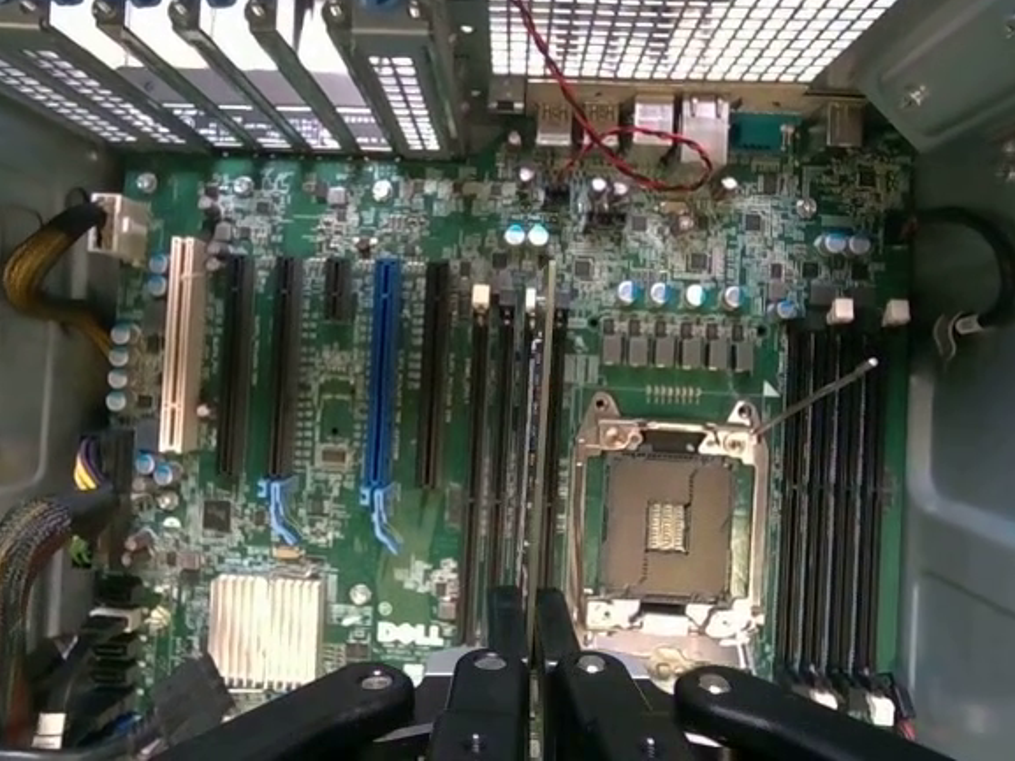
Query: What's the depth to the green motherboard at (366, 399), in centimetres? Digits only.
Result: 28.5
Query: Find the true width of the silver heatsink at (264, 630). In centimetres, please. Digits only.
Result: 4.4
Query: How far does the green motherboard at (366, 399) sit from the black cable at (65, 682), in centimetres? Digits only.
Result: 14.8
